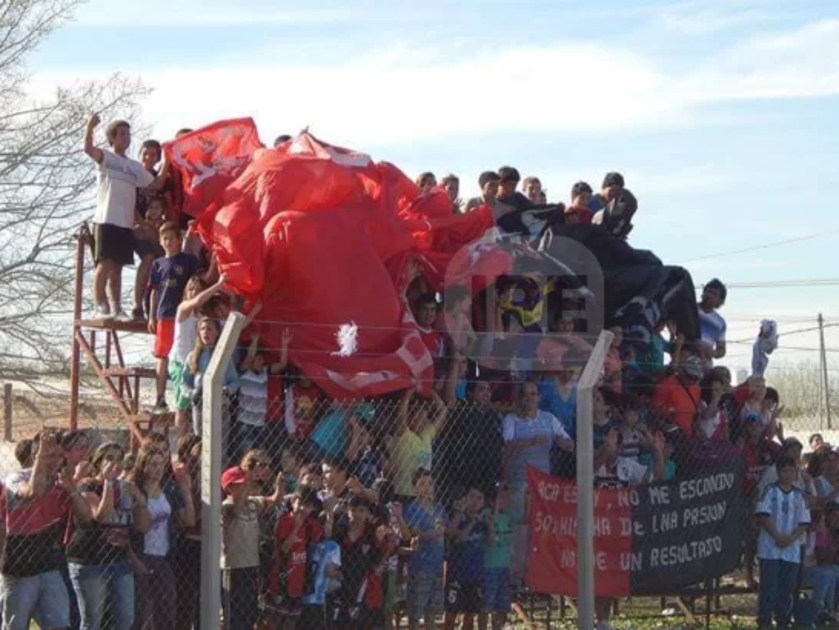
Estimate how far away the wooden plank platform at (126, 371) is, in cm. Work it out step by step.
Edge pixels: (104, 371), (155, 372)
Real span ≈ 39.2 cm
Apparent span = √((155 - 104)² + (372 - 371)²) = 51 px
Focal length ≈ 1650 px
Distance = focal length × real span / apparent span = 1650 × 39.2 / 51 = 1268.2 cm
